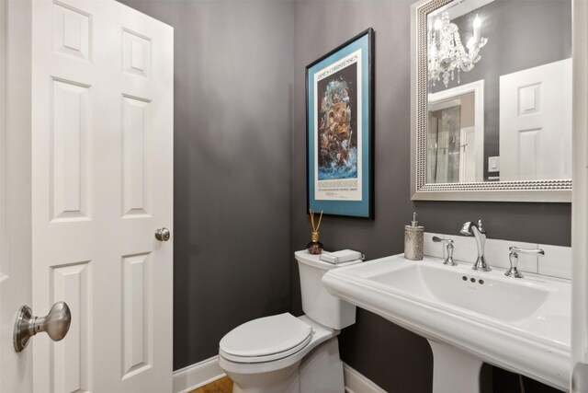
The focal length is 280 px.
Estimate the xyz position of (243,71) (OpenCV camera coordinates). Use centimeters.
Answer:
(-34, -82, 183)

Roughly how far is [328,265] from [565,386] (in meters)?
0.99

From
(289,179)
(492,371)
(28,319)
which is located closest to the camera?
(28,319)

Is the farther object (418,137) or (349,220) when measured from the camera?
(349,220)

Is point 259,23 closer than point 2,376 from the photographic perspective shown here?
No

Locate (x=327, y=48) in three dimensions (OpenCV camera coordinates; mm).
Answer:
(213, -941, 1764)

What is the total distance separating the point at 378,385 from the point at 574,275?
1.52 metres

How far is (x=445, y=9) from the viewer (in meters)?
1.17

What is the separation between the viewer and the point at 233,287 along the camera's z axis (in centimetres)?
180

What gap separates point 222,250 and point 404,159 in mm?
1187

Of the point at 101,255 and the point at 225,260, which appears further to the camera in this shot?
the point at 225,260

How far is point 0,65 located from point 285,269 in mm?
1846

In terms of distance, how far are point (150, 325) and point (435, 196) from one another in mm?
1490

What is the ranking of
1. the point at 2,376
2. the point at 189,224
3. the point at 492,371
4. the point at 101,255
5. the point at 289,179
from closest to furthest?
1. the point at 2,376
2. the point at 492,371
3. the point at 101,255
4. the point at 189,224
5. the point at 289,179

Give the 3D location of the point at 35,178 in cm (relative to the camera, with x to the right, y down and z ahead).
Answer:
(-99, -7, 107)

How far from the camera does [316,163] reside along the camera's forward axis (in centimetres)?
183

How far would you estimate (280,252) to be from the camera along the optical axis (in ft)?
6.63

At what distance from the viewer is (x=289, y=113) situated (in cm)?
206

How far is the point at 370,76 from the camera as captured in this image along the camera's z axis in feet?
4.80

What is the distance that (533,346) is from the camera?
521 millimetres

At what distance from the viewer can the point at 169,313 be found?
4.74ft

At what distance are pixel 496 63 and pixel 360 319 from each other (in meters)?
1.35

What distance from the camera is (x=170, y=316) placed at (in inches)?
57.0
